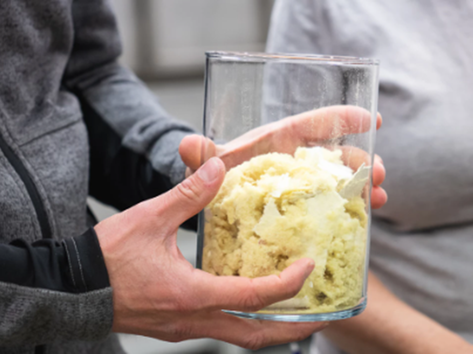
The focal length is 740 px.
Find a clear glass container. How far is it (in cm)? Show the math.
Pixel: (292, 175)
Opposite edges: (284, 55), (301, 320)
Span in pixels = sqrt((301 - 284)^2 + (320 - 55)^2) = 266 px
Physical span ≈ 20.2 cm
Distance from the camera = focal length * physical span / span in pixels = 740 * 20.2 / 266 = 56.2 cm
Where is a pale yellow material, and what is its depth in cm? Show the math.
Pixel: (291, 226)
Opposite edges: (223, 184), (362, 271)
Span in pixels = sqrt((362 - 223)^2 + (271 - 184)^2) = 164 px
Physical span ≈ 12.2 cm
Distance from the camera = focal length * physical span / span in pixels = 740 * 12.2 / 164 = 55.0 cm
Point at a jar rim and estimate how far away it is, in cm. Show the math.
Pixel: (290, 58)
Opposite edges: (205, 53), (379, 61)
Span in pixels = sqrt((379 - 205)^2 + (61 - 53)^2) = 174 px
Physical span ≈ 13.0 cm
Distance from the camera = focal length * physical span / span in pixels = 740 * 13.0 / 174 = 55.3 cm
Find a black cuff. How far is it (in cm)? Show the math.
Pixel: (87, 262)
Opposite edges: (80, 235), (93, 290)
Span in pixels = sqrt((93 - 80)^2 + (290 - 235)^2) = 57 px
Physical span ≈ 4.2 cm
Distance from the camera = focal length * physical span / span in pixels = 740 * 4.2 / 57 = 54.5 cm
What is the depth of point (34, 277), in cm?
53.9
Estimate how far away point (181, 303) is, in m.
0.549
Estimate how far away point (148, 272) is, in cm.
54.8
